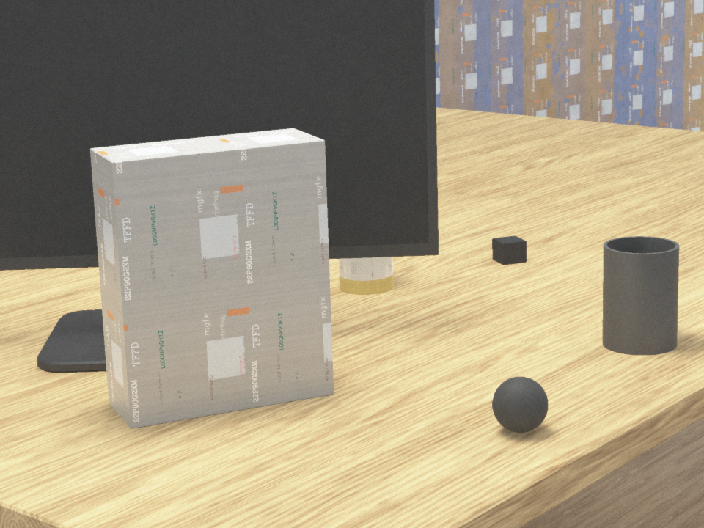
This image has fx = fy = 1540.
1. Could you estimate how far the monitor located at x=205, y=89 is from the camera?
4.5 feet.
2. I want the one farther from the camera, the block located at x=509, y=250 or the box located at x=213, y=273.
The block.
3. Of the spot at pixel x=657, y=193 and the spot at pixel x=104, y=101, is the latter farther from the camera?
No.
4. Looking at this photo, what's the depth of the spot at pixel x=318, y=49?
4.5 feet.
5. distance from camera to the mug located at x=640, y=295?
4.4 feet.
